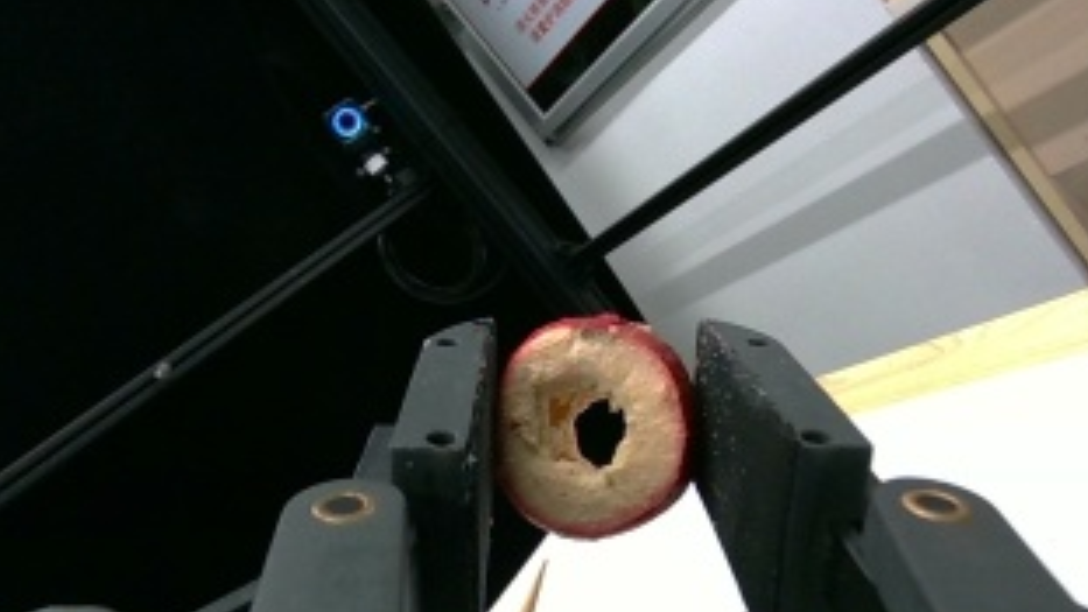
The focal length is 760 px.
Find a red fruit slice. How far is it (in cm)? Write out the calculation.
Location: (592, 480)
Edges: (594, 316), (594, 536)
Size in the image = 536 - 316 = 220 px
Physical size: about 3.1 cm
Distance = focal length * physical size / size in the image = 760 * 3.1 / 220 = 10.7 cm
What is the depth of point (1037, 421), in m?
0.323
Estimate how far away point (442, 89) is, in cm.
165.2
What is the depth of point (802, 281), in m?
1.674
